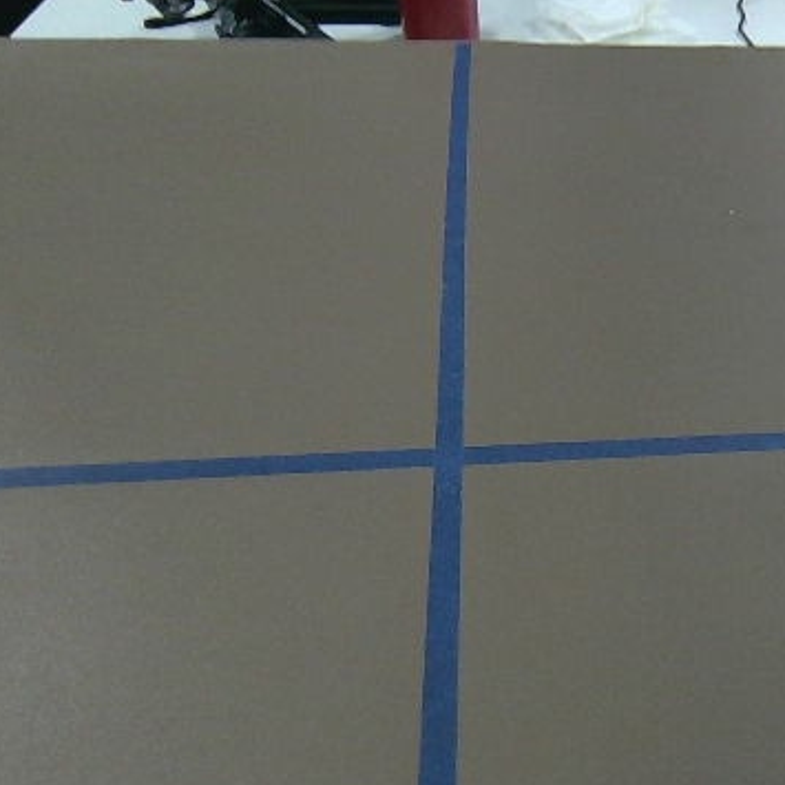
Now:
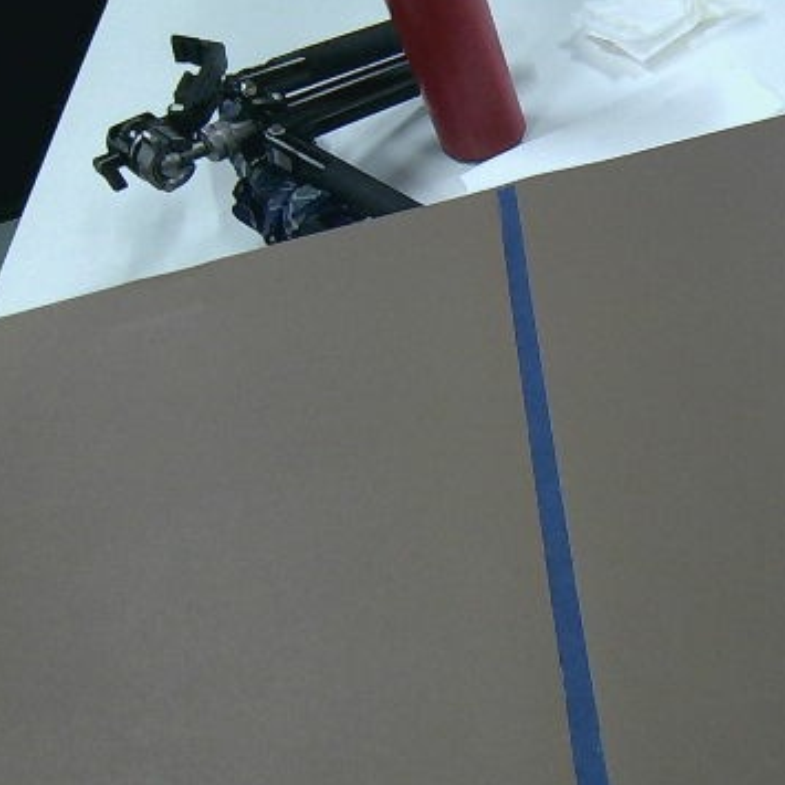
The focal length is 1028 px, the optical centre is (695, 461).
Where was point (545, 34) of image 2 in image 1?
[513, 13]
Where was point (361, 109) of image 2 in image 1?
[344, 14]
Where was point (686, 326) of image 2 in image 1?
[586, 139]
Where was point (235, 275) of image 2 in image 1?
[222, 50]
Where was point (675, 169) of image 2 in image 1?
[600, 59]
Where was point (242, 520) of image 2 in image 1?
[196, 182]
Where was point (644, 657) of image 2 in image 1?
[506, 296]
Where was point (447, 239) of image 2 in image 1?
[407, 64]
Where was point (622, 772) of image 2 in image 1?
[473, 348]
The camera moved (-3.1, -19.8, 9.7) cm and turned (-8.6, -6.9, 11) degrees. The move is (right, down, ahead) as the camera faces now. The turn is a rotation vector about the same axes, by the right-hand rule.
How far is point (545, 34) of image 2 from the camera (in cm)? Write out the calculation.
Same point in image 1: (513, 13)
Lens distortion: small
Without the rotation = (513, 13) rotated by (8.6, 6.9, -11) degrees = (527, -138)
Disparity in y = -138 − 34 = -172 px
Pixels from centre = -138 − 461 = -599 px
Depth = (focal length × move down − pixels from centre × move ahead) ÷ disparity = (1028 × (-19.8) − (-599) × 9.7) ÷ (-172) = (-20354.4 − (-5810.3)) ÷ (-172) = -14544.1 ÷ (-172) = 84.6 cm
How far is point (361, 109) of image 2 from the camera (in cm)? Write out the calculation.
Same point in image 1: (344, 14)
Lens distortion: small
Without the rotation = (344, 14) rotated by (8.6, 6.9, -11) degrees = (361, -92)
Disparity in y = -92 − 109 = -201 px
Pixels from centre = -92 − 461 = -553 px
Depth = (focal length × move down − pixels from centre × move ahead) ÷ disparity = (1028 × (-19.8) − (-553) × 9.7) ÷ (-201) = (-20354.4 − (-5364.1)) ÷ (-201) = -14990.3 ÷ (-201) = 74.6 cm
